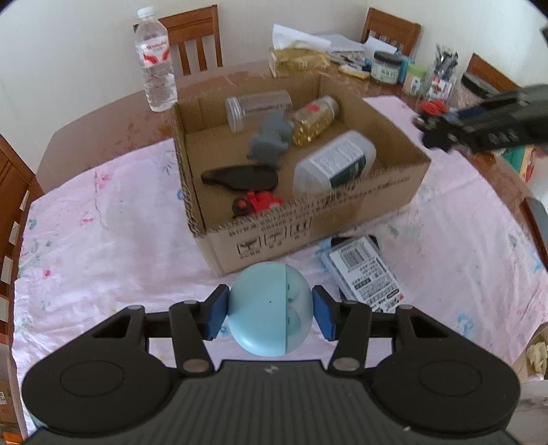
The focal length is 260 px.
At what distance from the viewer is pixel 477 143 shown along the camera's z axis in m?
0.116

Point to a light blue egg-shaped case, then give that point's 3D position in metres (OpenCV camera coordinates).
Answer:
(271, 308), at (0.000, 0.043, 0.133)

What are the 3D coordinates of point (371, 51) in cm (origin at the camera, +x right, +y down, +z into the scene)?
(56.0, -99.3, 108.0)

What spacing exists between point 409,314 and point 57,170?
560mm

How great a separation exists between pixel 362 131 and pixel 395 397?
34.9 centimetres

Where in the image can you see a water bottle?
[156,62]

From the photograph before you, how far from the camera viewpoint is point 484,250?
250 millimetres

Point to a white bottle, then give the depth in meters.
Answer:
(336,161), 0.224 meters

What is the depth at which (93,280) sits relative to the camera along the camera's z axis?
0.760 ft

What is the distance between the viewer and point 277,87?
1.154 ft

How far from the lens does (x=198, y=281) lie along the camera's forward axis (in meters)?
0.237

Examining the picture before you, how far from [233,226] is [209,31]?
116.2cm

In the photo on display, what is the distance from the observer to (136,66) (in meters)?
0.890

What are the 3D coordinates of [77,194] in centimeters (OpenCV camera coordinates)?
(-29.8, -5.5, 30.6)

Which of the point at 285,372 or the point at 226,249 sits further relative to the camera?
the point at 226,249

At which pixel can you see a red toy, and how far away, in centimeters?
(257, 204), 23.8 centimeters

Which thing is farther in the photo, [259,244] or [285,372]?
[259,244]

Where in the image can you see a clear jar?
(257, 106)

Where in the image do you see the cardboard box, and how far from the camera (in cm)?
(309, 226), 22.7 cm

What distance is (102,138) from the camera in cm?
39.9

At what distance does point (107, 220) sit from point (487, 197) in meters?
0.564

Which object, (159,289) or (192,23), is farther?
(192,23)

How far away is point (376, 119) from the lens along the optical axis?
28.9cm
